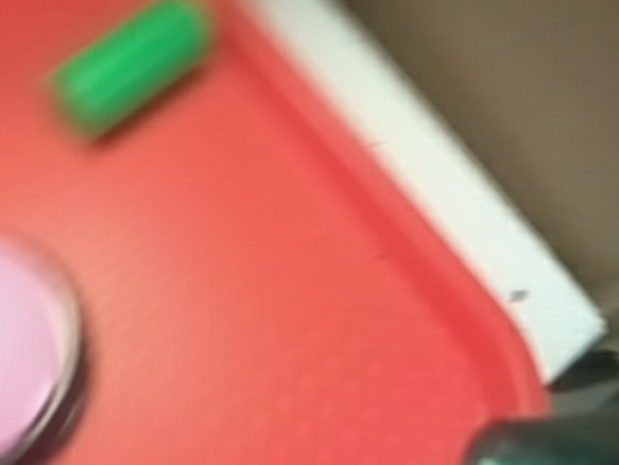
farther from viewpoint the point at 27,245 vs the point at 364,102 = point at 364,102
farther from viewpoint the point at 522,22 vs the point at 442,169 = point at 442,169
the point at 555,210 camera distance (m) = 0.32
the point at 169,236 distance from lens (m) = 0.29
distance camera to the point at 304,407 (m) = 0.28
